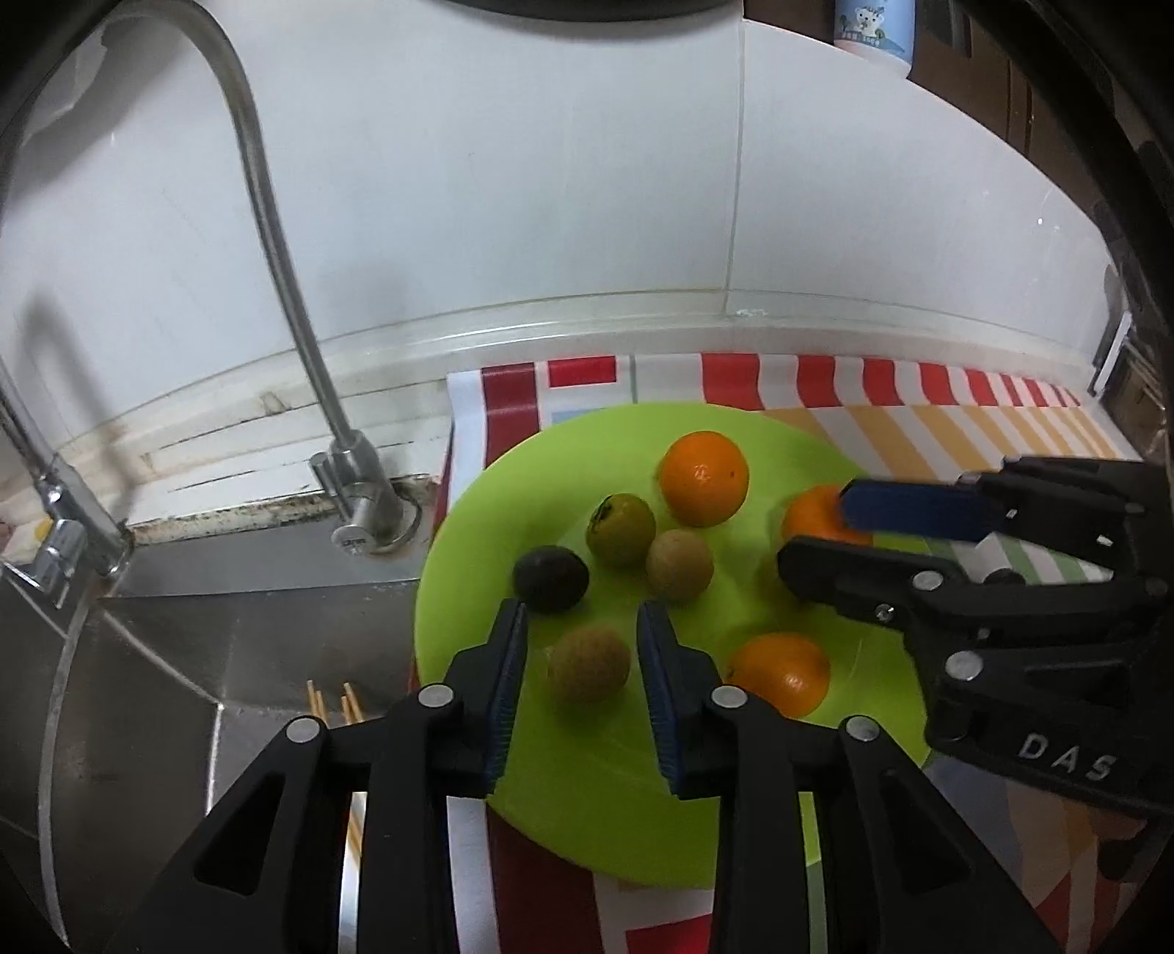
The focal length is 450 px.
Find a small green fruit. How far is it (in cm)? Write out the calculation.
Pixel: (621, 529)
Edges: (604, 566), (638, 496)
Apparent size = sqrt((638 - 604)^2 + (566 - 496)^2) = 78 px
Physical size ≈ 3.0 cm
Depth = focal length * physical size / apparent size = 450 * 3.0 / 78 = 17.3 cm
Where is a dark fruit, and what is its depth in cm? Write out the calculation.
Pixel: (551, 580)
Edges: (513, 580), (588, 580)
Apparent size = 588 - 513 = 75 px
Physical size ≈ 2.7 cm
Depth = focal length * physical size / apparent size = 450 * 2.7 / 75 = 16.2 cm
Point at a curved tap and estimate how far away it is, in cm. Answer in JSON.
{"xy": [272, 243], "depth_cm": 11.3}
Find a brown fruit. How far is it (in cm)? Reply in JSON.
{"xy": [679, 566], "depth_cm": 16.0}
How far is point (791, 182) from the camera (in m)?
0.20
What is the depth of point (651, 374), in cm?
26.6
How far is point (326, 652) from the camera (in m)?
0.18
